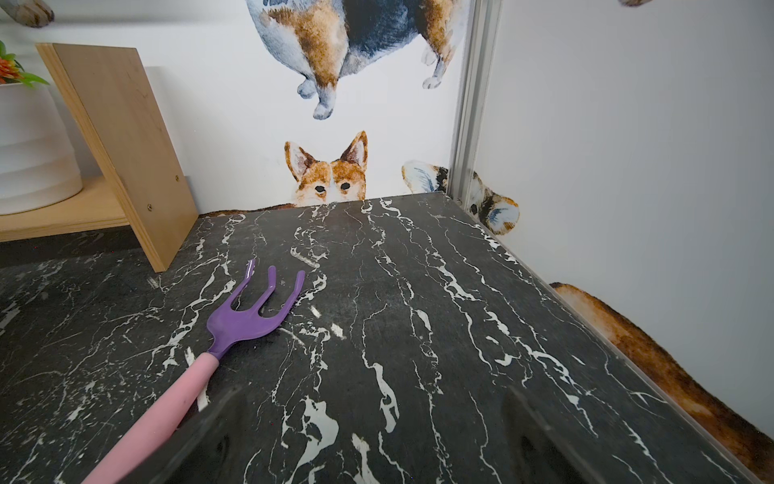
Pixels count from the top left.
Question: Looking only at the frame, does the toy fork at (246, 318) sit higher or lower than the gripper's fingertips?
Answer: higher

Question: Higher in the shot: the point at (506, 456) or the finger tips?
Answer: the finger tips

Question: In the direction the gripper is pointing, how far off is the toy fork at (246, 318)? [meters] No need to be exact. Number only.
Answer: 0.15

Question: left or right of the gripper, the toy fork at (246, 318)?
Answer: left

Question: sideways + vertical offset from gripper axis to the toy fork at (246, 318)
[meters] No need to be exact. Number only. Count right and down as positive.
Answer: (-0.13, 0.09)

